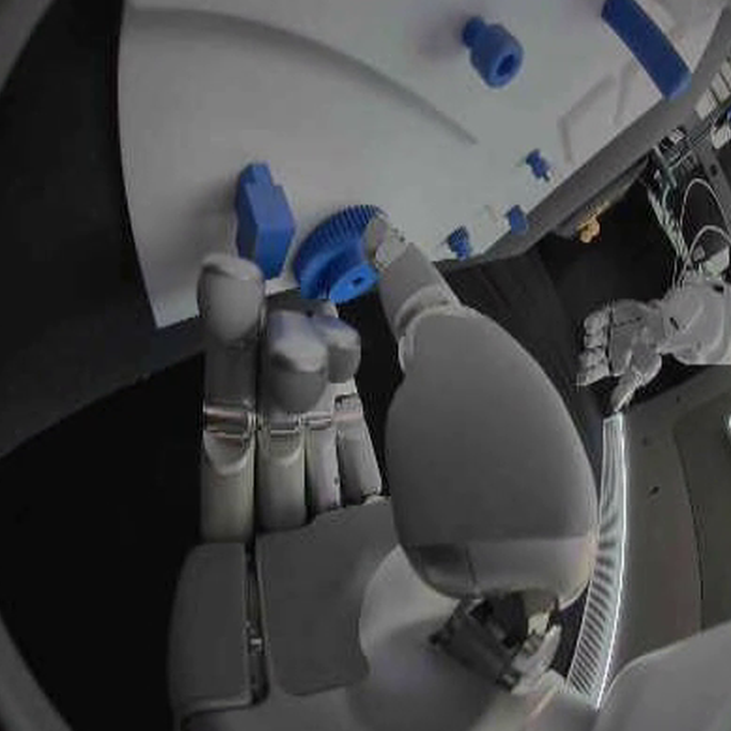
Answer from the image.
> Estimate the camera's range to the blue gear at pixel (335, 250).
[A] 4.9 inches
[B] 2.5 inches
A
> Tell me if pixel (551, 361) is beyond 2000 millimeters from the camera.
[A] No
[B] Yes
A
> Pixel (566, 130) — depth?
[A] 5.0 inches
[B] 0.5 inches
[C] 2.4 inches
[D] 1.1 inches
A
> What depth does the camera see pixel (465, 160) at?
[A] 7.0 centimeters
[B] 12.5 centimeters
B
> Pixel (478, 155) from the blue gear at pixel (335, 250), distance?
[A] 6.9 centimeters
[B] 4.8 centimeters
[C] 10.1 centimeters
C
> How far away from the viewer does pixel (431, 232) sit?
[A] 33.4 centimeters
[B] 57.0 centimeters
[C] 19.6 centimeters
C
